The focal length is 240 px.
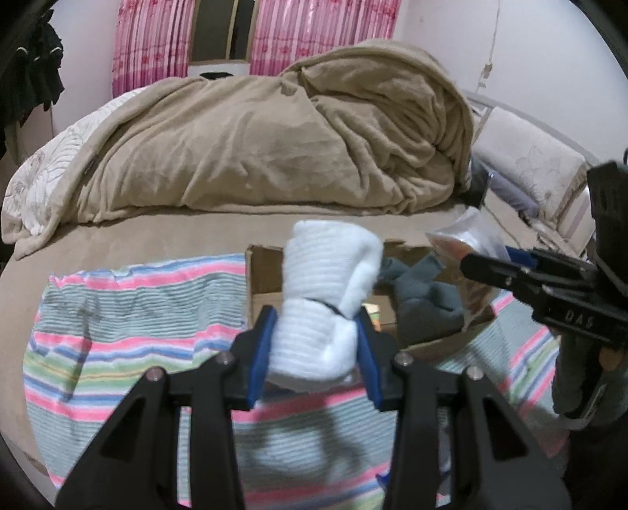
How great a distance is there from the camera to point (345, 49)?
37.1cm

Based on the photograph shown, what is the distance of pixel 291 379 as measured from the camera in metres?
0.093

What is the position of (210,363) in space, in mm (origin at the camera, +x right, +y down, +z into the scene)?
(-35, 38, 72)

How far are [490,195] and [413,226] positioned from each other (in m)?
0.757

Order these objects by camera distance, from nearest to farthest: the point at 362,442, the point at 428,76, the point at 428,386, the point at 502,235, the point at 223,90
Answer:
the point at 428,386
the point at 362,442
the point at 428,76
the point at 223,90
the point at 502,235

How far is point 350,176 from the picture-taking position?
436 millimetres

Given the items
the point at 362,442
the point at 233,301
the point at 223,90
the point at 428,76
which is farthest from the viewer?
the point at 223,90

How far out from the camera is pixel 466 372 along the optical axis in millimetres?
64

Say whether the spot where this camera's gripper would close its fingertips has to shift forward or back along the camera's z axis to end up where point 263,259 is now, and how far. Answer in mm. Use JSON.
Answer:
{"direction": "forward", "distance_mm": 103}

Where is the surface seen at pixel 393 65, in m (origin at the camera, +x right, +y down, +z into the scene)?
(0.163, -0.377, 0.353)

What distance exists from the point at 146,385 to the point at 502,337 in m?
0.387

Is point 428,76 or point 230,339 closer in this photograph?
point 230,339

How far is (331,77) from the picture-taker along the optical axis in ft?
1.387

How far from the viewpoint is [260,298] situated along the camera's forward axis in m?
0.254

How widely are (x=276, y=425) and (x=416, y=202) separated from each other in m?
0.524

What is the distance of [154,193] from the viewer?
0.347m

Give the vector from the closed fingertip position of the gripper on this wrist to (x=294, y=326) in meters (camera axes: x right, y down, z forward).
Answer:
(-0.008, -0.003, -0.030)

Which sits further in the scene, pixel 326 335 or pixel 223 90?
pixel 223 90

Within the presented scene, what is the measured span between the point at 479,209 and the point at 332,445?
70.8cm

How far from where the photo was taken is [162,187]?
346mm

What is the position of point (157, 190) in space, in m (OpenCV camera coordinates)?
(-0.268, -0.110, 0.345)

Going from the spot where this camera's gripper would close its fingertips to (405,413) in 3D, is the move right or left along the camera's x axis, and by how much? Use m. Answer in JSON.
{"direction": "right", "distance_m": 0.026}

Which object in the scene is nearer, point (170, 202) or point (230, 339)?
point (230, 339)

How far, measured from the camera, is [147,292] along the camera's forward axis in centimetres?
23.0

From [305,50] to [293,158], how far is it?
8.078 ft

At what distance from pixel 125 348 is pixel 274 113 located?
1.489 ft

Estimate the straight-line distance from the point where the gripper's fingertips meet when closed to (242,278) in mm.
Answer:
156
